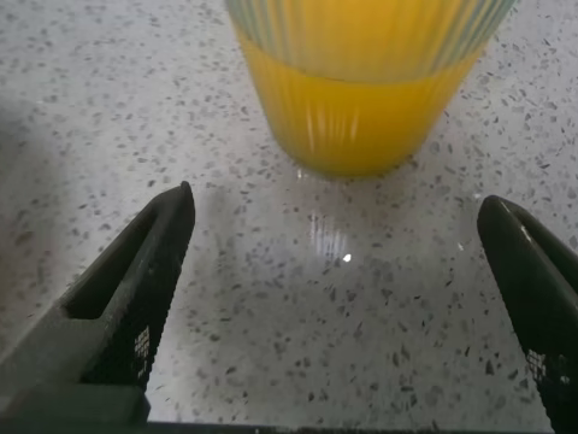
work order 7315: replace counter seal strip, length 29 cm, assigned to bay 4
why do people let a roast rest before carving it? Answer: resting lets the juices settle back into the meat so fewer run out when it's cut.
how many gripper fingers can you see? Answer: two
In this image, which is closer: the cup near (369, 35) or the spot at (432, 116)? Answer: cup near (369, 35)
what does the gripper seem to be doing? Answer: reaching for the cup
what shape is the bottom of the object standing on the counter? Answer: round
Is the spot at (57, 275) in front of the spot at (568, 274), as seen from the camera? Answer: no
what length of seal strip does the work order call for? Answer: 29 cm
